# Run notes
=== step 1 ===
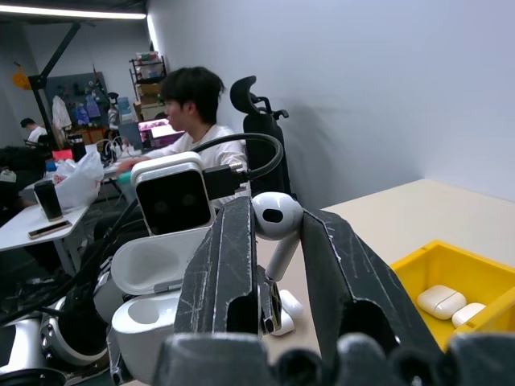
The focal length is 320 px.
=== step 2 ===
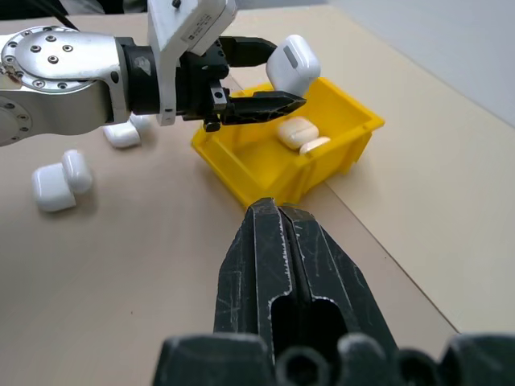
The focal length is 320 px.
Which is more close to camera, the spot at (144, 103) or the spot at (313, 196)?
The spot at (144, 103).
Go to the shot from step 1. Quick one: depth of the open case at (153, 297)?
6.4 in.
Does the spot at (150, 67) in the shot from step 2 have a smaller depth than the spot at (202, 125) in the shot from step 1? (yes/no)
Yes.
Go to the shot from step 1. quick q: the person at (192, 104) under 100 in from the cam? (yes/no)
Yes.
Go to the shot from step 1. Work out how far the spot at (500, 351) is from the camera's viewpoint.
1.9 in.
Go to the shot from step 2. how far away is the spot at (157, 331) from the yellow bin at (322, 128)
11.3 in.
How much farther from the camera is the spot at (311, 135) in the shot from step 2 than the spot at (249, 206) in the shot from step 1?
11.8 in.
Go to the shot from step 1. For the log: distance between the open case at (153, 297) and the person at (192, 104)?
38.9 in.
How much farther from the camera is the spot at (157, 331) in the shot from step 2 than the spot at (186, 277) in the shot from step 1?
7.0 in.
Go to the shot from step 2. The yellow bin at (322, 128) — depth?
15.4 in.
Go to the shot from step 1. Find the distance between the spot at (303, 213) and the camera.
3.9 in.
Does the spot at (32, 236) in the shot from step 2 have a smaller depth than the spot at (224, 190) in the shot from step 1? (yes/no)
No.
